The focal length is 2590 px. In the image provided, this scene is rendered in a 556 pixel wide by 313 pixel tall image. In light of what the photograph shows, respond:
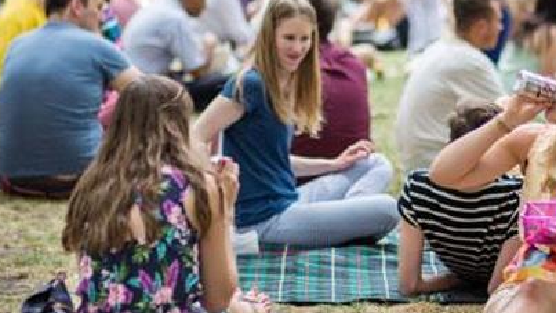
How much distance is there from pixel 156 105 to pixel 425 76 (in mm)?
5542

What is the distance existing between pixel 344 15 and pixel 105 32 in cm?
977

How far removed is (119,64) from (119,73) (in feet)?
0.18

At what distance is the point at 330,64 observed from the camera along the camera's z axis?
1409 cm

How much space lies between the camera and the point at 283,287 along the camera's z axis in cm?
1117

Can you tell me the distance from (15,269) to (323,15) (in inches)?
103

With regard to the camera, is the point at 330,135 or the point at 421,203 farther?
the point at 330,135

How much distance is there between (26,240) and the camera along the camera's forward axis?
41.6ft

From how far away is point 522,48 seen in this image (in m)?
18.7

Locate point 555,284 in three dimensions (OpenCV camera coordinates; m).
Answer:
(0.94, 0.43, 8.77)

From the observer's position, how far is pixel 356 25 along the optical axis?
1049 inches

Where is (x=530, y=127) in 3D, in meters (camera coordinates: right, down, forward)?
(0.92, -0.11, 9.45)

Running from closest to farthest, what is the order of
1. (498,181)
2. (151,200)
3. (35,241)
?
(151,200), (498,181), (35,241)

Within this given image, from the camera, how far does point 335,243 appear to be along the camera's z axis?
12.3 m

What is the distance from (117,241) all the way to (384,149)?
9591 mm

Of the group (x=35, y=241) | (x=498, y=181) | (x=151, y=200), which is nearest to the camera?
(x=151, y=200)

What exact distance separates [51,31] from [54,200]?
93cm

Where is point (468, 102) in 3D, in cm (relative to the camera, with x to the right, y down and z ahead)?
(79, -22, 1073)

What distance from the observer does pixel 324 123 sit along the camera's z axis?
45.5 ft

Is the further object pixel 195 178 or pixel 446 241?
pixel 446 241

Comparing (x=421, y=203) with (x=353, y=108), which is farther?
(x=353, y=108)

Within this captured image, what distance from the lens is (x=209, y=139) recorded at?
11539mm

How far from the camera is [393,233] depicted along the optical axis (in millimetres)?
12908
